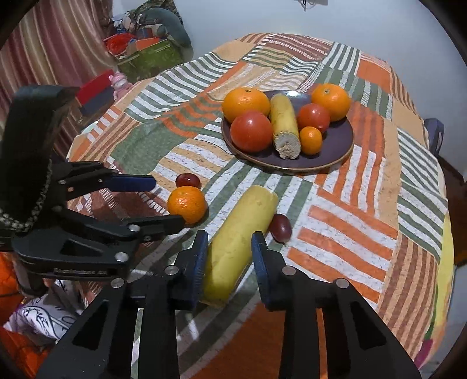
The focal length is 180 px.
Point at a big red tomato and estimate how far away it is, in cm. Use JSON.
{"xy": [252, 129], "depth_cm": 18.5}
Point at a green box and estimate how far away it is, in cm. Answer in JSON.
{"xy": [145, 63], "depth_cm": 102.6}
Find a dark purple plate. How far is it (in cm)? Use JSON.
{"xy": [338, 138], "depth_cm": 20.5}
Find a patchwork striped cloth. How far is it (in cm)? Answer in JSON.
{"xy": [370, 220], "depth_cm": 14.6}
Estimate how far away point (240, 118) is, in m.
0.191
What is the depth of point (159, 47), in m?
1.036
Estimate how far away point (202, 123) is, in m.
0.268
